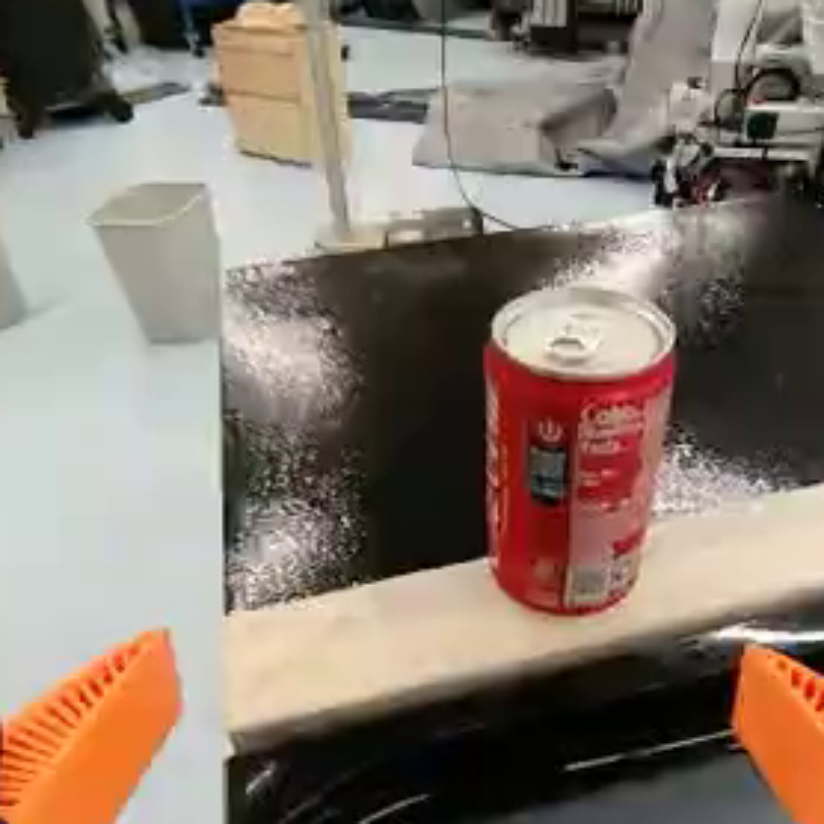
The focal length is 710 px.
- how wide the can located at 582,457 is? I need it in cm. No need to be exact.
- 5 centimetres.
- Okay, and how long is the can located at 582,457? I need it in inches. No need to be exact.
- 5 inches.
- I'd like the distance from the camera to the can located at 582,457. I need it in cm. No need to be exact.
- 21 centimetres.
